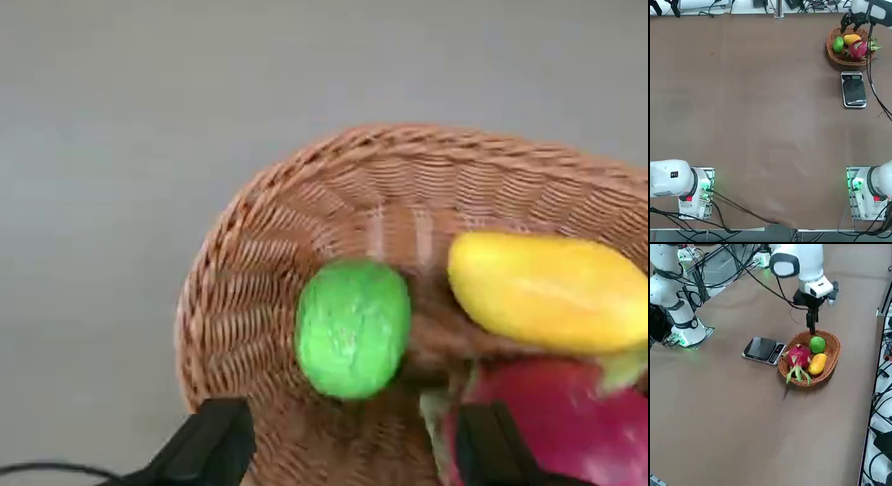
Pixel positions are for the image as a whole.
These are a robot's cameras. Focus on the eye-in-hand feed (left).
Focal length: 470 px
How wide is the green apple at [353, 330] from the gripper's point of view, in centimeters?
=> roughly 6.0 centimeters
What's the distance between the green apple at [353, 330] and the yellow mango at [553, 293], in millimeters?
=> roughly 106 millimeters
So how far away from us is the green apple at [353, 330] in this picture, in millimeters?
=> roughly 238 millimeters
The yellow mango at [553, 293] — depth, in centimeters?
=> roughly 24.8 centimeters
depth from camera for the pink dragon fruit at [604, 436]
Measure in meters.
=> roughly 0.207 meters
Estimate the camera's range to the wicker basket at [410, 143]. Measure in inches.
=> roughly 9.5 inches
